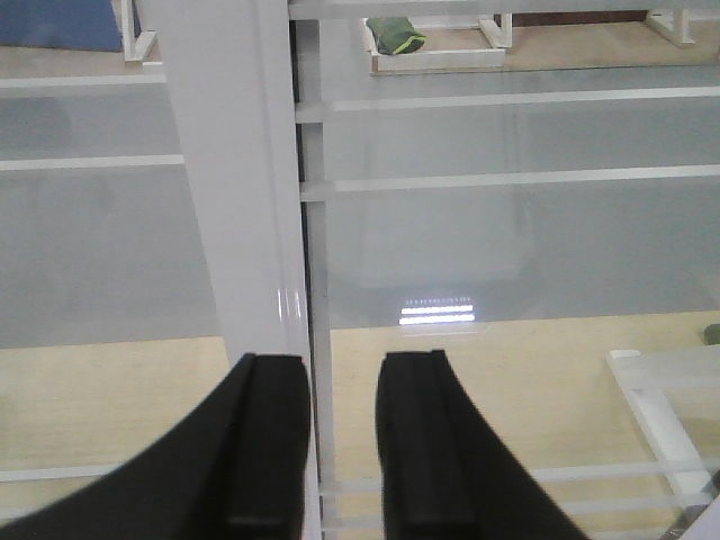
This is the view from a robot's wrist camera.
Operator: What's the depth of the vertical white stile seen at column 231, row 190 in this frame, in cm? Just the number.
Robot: 40.1
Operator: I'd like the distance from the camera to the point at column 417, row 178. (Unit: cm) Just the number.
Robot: 43.8
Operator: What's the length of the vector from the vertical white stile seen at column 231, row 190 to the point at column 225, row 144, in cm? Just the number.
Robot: 3.7
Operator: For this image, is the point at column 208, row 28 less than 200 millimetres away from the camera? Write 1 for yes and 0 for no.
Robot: 0
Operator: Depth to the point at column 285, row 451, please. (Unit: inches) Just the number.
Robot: 3.3
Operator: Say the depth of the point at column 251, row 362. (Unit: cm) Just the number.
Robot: 10.6
